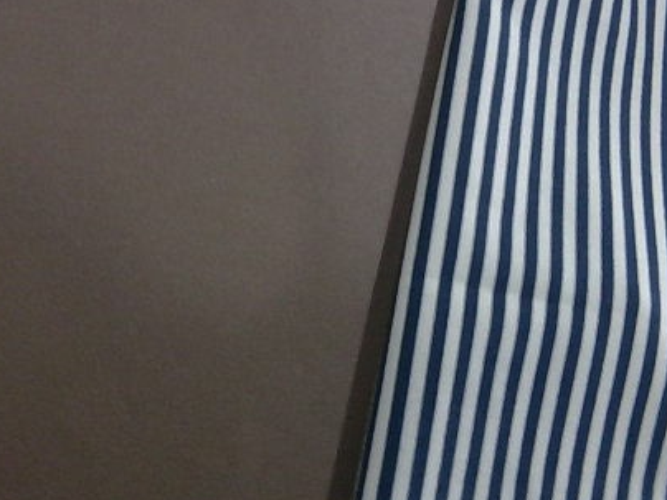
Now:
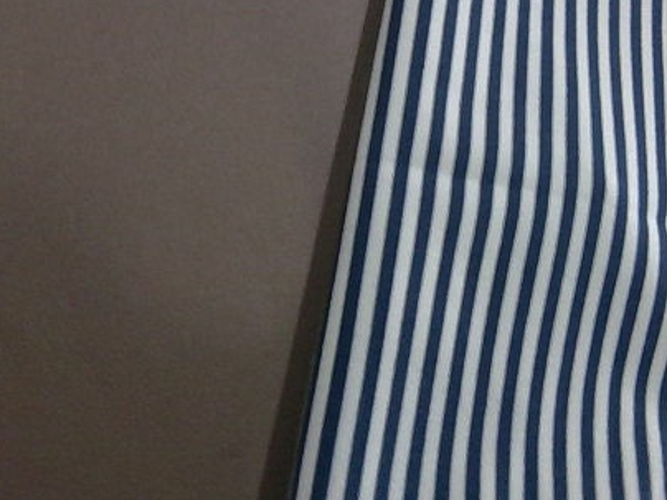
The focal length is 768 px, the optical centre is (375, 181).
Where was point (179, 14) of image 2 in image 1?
[235, 138]
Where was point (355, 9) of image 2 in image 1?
[401, 128]
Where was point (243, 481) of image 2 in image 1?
out of view
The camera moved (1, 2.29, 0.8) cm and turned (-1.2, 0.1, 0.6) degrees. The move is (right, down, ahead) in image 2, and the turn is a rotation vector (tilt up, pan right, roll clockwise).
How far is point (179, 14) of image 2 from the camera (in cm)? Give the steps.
Match in image 1: (235, 138)
Lens distortion: small
Corrected for the turn = (235, 138) rotated by (1.2, -0.1, -0.6) degrees = (233, 123)
Shift in y = 123 - 14 = 109 px
Pixels from centre = 123 - 181 = -58 px
Depth = (focal length × move down - pixels from centre × move ahead) / shift = (768 × 2.29 - (-58) × 0.8) / 109 = (1758.72 - (-46.4)) / 109 = 1805.12 / 109 = 16.6 cm
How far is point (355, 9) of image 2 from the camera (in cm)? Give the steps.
Match in image 1: (401, 128)
Lens distortion: small
Corrected for the turn = (401, 128) rotated by (1.2, -0.1, -0.6) degrees = (399, 112)
Shift in y = 112 - 9 = 103 px
Pixels from centre = 112 - 181 = -69 px
Depth = (focal length × move down - pixels from centre × move ahead) / shift = (768 × 2.29 - (-69) × 0.8) / 103 = (1758.72 - (-55.2)) / 103 = 1813.92 / 103 = 17.6 cm
